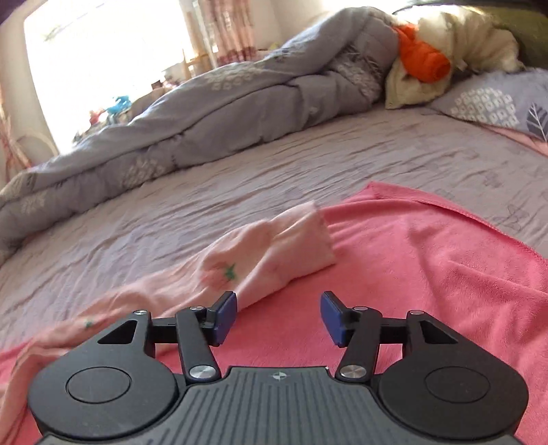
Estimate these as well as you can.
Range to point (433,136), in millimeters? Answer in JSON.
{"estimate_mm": 387}
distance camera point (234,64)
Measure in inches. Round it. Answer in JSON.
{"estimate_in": 24}
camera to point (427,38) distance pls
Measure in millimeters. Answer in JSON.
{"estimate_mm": 479}
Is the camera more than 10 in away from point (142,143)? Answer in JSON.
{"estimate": true}
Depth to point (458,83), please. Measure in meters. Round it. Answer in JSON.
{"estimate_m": 0.47}
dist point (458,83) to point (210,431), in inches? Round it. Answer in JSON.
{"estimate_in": 31}
